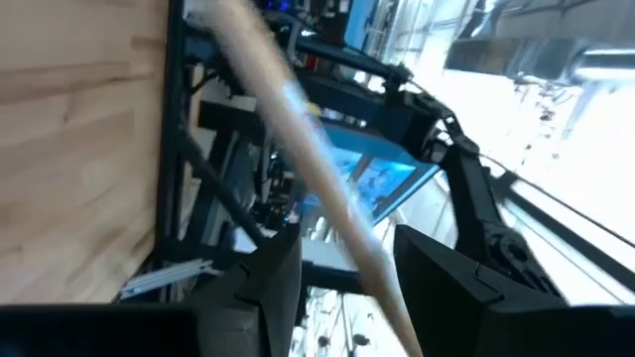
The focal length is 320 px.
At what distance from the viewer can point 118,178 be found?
0.404 meters

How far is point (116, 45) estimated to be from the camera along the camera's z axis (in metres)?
0.341

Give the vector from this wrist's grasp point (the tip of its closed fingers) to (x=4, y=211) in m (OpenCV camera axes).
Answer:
(-0.255, 0.004, 0.137)

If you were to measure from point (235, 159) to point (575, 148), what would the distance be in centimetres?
249.4

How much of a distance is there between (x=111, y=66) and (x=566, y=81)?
292.4cm

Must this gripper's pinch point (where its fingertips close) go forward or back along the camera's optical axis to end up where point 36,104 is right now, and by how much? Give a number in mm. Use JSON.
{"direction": "forward", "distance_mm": 145}

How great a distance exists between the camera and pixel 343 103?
47.7 centimetres

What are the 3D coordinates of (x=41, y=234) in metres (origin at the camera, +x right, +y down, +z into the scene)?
(-0.255, 0.049, 0.291)

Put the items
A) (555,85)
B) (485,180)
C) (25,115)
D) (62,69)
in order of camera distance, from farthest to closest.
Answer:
(555,85) > (485,180) > (62,69) > (25,115)

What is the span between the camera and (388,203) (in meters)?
1.189

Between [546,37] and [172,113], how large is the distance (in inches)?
123.66

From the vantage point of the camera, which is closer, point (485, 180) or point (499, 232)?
point (499, 232)

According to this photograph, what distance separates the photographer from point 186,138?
0.516 meters

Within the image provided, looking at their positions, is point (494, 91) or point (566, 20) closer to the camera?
point (566, 20)

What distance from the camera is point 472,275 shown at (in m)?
0.070

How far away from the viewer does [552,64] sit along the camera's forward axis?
2.487 metres

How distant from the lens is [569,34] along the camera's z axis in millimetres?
2416

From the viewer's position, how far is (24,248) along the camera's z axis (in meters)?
0.274

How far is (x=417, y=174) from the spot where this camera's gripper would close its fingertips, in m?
0.941

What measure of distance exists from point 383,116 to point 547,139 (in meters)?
2.597

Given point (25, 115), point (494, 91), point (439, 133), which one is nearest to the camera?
point (25, 115)

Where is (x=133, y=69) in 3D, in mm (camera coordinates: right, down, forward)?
(-226, -135, 385)

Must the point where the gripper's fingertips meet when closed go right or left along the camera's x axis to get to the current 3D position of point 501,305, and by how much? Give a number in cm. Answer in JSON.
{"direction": "right", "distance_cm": 2.3}

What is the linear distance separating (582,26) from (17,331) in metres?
3.231

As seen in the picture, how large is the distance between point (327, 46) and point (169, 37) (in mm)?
662

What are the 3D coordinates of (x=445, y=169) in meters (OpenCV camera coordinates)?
(0.172, -0.017, 0.439)

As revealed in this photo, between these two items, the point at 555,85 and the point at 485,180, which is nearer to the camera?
the point at 485,180
